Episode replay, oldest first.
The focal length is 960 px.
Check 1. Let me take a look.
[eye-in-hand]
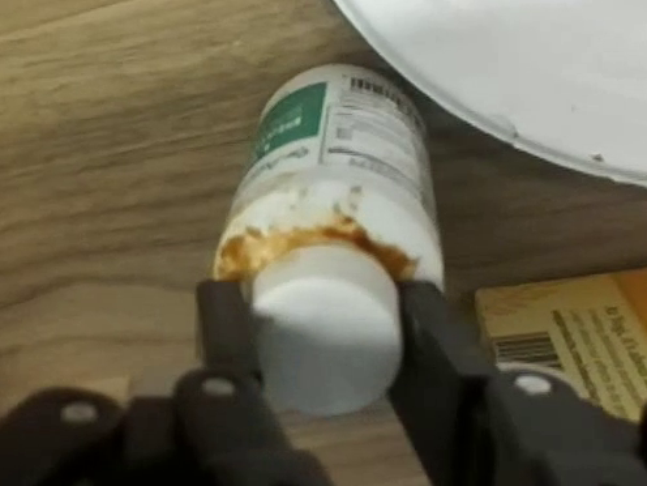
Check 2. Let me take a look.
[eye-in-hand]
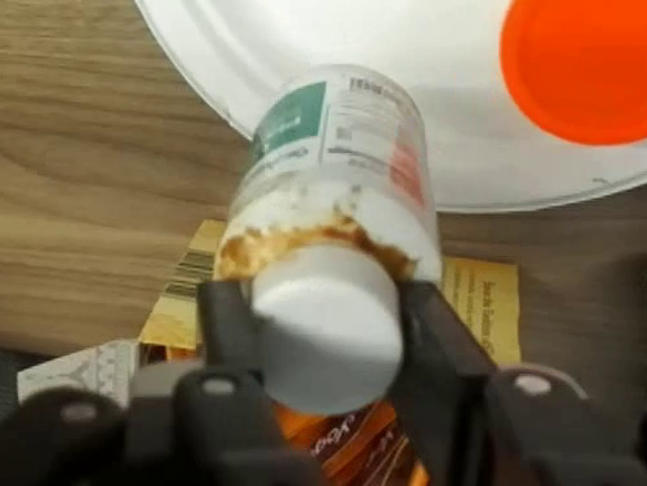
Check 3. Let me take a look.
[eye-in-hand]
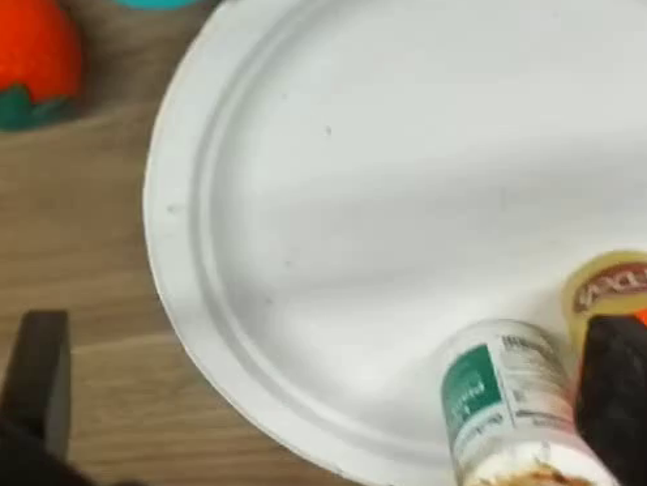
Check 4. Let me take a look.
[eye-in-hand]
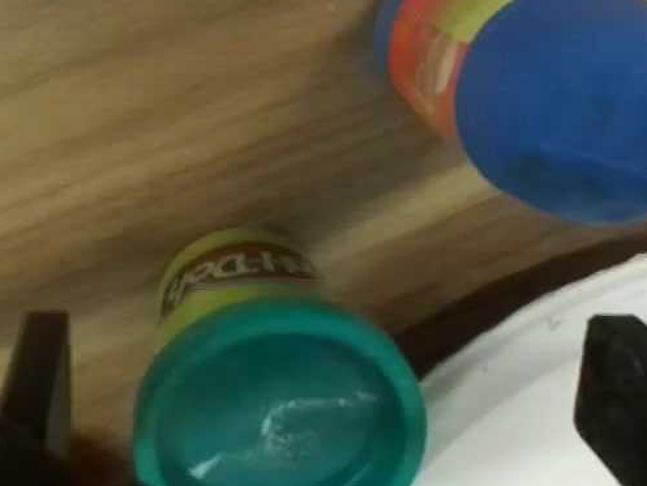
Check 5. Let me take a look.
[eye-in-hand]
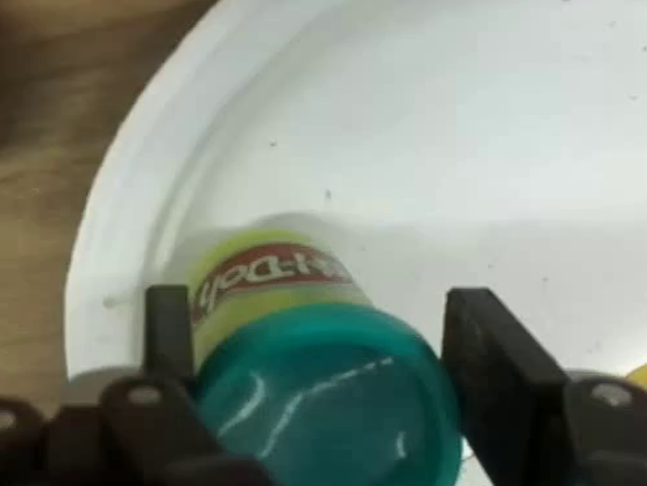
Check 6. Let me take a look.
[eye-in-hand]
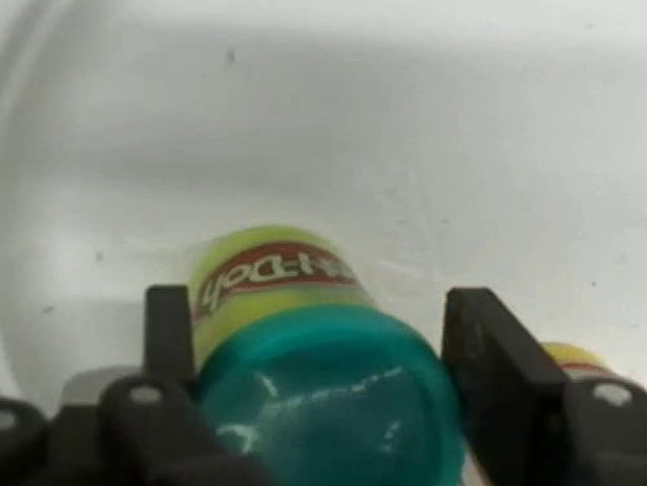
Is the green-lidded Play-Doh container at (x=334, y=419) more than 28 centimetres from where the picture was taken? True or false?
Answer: false
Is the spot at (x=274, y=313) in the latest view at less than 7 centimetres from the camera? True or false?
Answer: false
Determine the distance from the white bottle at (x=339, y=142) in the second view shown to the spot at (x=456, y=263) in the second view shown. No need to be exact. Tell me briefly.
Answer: 16 centimetres or so.
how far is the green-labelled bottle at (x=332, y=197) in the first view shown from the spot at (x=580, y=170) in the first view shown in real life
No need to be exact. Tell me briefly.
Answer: The distance is about 8 centimetres.
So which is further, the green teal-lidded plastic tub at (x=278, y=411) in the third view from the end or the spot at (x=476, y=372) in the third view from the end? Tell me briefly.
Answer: The spot at (x=476, y=372) in the third view from the end is the farther one.
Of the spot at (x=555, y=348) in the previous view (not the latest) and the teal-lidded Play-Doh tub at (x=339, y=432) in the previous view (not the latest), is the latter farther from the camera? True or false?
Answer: false
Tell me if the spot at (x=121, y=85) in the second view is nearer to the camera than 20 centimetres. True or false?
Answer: false
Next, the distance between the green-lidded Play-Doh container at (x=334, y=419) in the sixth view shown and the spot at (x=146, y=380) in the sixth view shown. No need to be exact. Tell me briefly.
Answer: That's roughly 5 centimetres.
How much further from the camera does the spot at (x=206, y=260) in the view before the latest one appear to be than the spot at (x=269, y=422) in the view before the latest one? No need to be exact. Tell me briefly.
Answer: 4 centimetres, approximately.
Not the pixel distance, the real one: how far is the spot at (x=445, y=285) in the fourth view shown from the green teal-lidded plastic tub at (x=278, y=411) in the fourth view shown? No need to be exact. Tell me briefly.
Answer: They're about 7 centimetres apart.
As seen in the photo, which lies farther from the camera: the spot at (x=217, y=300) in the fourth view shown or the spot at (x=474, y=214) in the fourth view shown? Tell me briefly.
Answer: That's the spot at (x=474, y=214) in the fourth view shown.
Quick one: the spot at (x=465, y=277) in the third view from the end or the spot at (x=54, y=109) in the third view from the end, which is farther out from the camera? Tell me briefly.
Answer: The spot at (x=465, y=277) in the third view from the end is more distant.
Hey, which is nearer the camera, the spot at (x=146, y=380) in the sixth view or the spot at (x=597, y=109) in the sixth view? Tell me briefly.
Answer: The spot at (x=146, y=380) in the sixth view is closer.
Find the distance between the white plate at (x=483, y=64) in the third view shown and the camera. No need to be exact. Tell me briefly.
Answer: About 31 centimetres from the camera.
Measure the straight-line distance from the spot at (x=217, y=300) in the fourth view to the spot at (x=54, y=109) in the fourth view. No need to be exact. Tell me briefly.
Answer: Around 6 centimetres, point to point.
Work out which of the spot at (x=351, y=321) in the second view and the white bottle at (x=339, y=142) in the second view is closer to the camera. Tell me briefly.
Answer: The spot at (x=351, y=321) in the second view is closer.
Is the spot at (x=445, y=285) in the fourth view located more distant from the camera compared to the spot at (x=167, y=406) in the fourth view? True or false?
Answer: true
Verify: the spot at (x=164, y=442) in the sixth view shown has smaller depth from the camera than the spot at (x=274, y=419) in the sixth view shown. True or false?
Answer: true
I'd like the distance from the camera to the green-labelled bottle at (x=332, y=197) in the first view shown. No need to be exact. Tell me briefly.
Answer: 18 centimetres from the camera.
